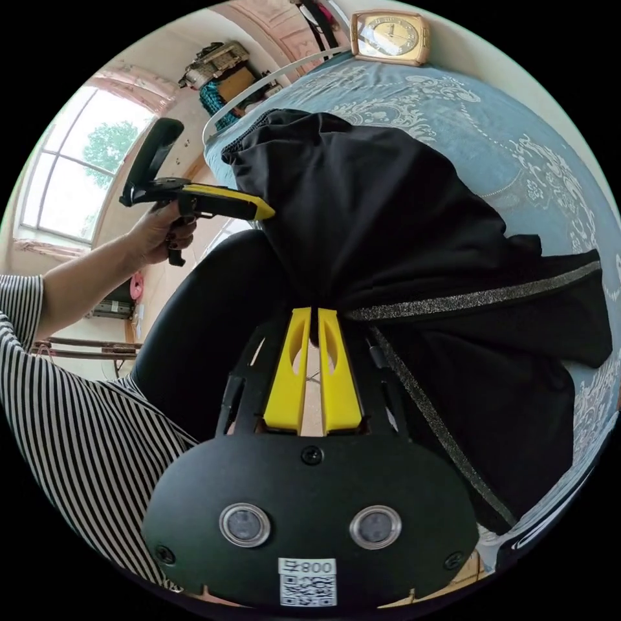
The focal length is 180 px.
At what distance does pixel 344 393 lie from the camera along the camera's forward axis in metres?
0.069

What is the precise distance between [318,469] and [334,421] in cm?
2.1

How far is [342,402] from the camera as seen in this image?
0.066 meters

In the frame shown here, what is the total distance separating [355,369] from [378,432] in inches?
1.21

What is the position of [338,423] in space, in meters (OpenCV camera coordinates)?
(0.009, 0.039, 0.059)

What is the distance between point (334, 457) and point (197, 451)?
0.141 feet

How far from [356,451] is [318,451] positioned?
12 millimetres

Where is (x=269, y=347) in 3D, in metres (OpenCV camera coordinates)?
(-0.022, 0.016, 0.089)

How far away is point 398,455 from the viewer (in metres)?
0.043

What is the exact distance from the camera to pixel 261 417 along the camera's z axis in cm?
6.1

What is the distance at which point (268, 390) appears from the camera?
0.070 m

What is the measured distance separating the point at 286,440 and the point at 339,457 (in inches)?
0.67

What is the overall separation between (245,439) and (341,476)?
0.031m

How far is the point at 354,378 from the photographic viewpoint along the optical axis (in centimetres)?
7.5

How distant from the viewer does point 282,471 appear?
4.0cm

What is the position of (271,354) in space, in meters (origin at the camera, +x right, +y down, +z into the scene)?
(-0.020, 0.018, 0.085)

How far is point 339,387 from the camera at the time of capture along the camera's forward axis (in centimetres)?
7.2

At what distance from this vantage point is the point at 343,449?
0.149 feet
